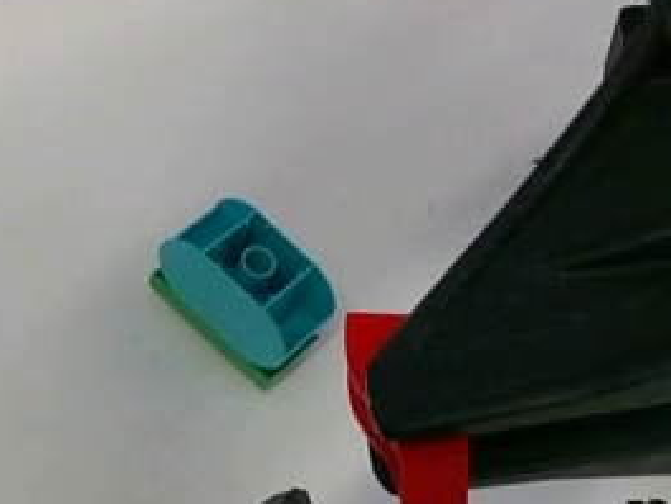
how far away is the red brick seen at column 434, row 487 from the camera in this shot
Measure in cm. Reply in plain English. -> The red brick seen at column 434, row 487 lies at roughly 14.2 centimeters from the camera.
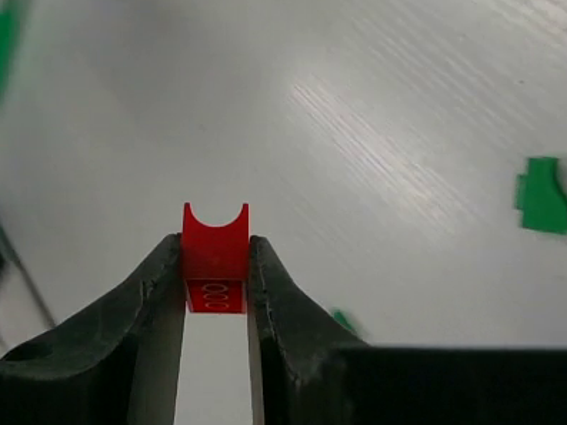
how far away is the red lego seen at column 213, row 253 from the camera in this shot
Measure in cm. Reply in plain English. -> The red lego seen at column 213, row 253 lies at roughly 13.1 centimeters from the camera.
